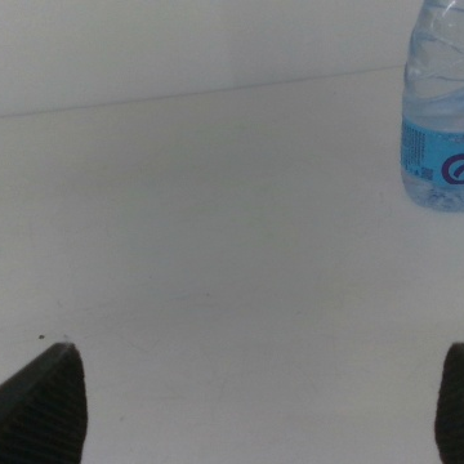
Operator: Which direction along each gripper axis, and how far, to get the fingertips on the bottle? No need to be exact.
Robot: 12 cm to the right, then 3 cm up, then 25 cm forward
